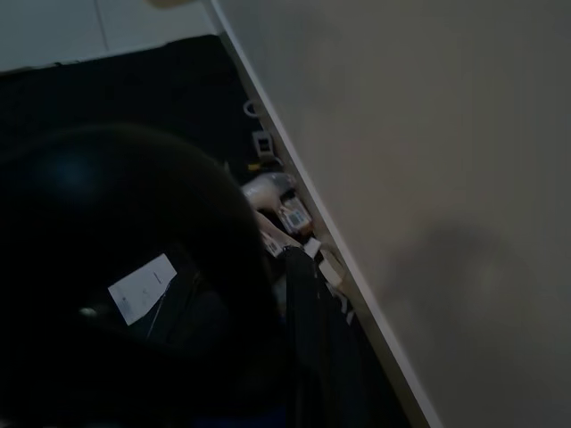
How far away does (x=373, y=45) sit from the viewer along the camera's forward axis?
0.380 m

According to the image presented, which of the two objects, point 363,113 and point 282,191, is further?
point 282,191

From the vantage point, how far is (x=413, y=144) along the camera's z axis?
371 millimetres

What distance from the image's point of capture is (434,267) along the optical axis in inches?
16.32

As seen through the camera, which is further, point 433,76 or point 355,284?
point 355,284

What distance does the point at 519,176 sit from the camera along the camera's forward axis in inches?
10.41

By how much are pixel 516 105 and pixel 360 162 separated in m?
0.256

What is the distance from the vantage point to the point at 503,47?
0.243m

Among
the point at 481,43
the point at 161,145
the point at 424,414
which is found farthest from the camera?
the point at 424,414

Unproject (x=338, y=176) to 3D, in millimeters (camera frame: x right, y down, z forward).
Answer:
(88, -52, 592)

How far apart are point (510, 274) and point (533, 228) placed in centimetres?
5.6

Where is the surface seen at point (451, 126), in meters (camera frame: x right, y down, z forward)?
(0.145, -0.070, 0.310)

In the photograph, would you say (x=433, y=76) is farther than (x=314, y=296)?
Yes

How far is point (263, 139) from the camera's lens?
0.860m

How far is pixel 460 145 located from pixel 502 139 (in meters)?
0.043

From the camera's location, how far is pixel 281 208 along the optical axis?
2.518 ft

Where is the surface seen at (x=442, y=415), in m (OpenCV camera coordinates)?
(0.229, 0.300, 0.517)

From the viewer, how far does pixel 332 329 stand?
7.3 cm

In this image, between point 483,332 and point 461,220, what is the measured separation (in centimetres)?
12.5

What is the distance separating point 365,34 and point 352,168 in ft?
0.633

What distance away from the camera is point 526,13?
22.2 centimetres

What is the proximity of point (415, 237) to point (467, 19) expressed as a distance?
0.794 feet

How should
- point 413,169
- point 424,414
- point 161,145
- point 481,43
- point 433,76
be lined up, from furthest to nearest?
point 424,414 → point 413,169 → point 433,76 → point 481,43 → point 161,145
